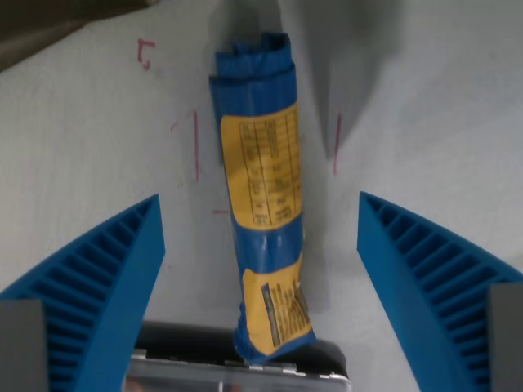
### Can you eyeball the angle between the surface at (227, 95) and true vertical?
approximately 43°

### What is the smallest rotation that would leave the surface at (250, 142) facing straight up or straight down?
approximately 18°

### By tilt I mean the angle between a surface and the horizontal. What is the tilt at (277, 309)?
approximately 9°

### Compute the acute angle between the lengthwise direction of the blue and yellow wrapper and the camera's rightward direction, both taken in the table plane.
approximately 84°

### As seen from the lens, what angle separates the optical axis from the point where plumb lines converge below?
approximately 24°

